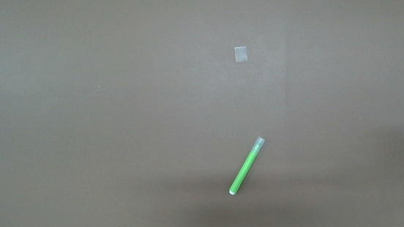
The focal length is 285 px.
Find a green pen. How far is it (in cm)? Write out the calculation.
Location: (247, 166)
Edge pixels: (230, 194), (262, 139)
Apparent size = √((262 − 230)² + (194 − 139)²) = 64 px
Real size ≈ 13.1 cm
Distance from the camera = focal length × real size ÷ apparent size = 285 × 13.1 ÷ 64 = 58.3 cm
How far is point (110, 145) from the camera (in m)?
0.595
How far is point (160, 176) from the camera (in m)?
0.595
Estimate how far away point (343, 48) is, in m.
0.566
